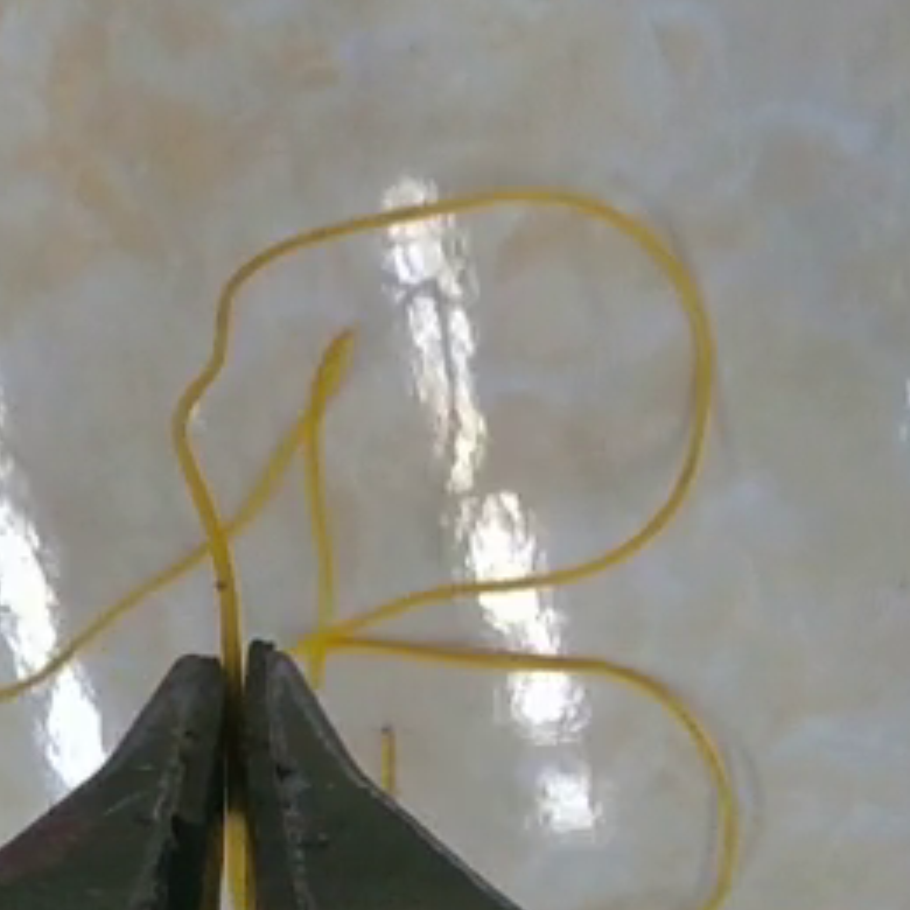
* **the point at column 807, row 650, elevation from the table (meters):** 0.000
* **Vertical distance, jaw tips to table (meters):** 0.107
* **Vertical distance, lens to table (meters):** 0.239
